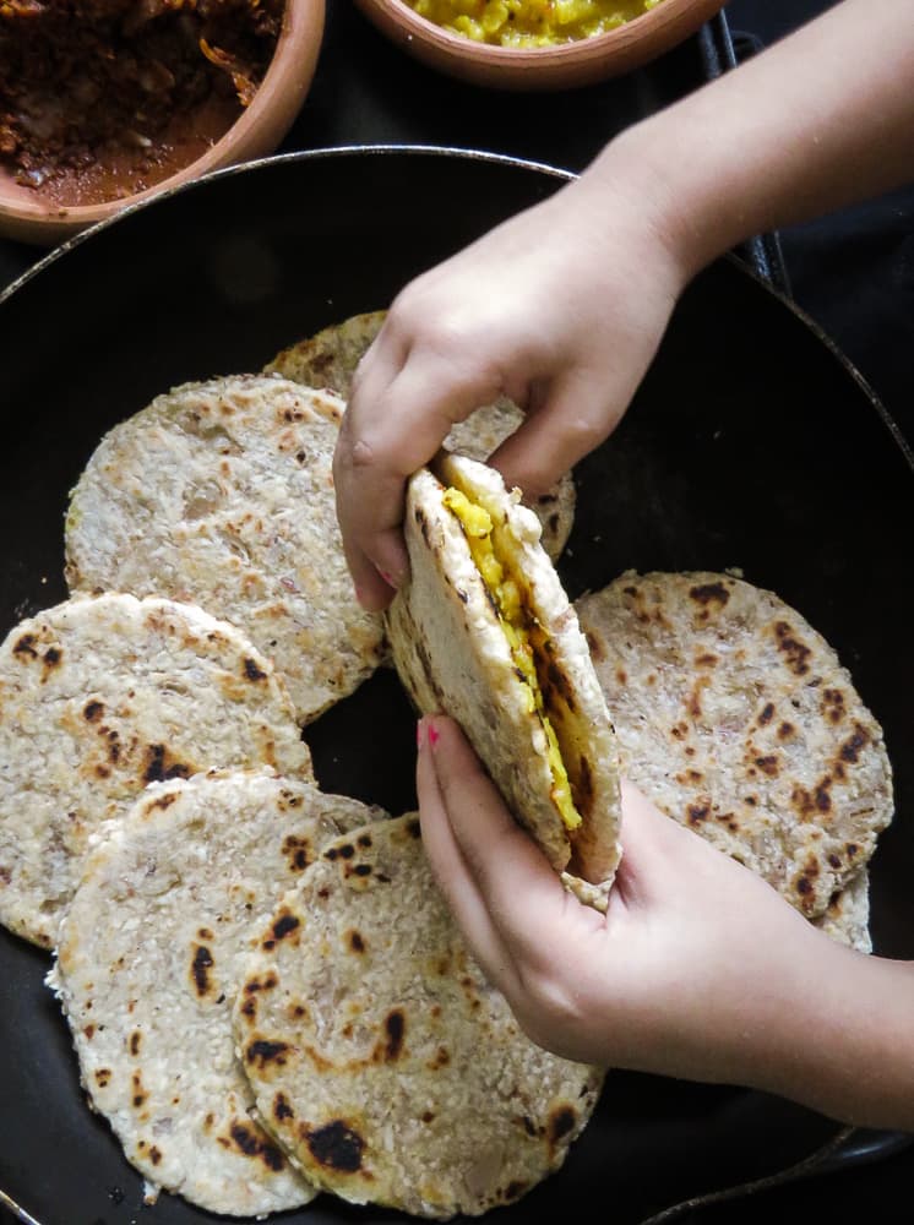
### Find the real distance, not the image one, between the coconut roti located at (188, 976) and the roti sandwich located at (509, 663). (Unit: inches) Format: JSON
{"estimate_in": 6.4}

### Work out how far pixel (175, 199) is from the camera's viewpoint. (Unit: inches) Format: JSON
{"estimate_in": 20.8}

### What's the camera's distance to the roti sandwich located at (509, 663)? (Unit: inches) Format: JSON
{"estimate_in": 15.6}

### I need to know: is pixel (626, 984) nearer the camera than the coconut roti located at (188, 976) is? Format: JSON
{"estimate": true}

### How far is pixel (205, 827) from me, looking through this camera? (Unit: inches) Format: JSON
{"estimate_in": 20.1}

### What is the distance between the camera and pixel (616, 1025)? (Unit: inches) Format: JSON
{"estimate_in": 16.8}

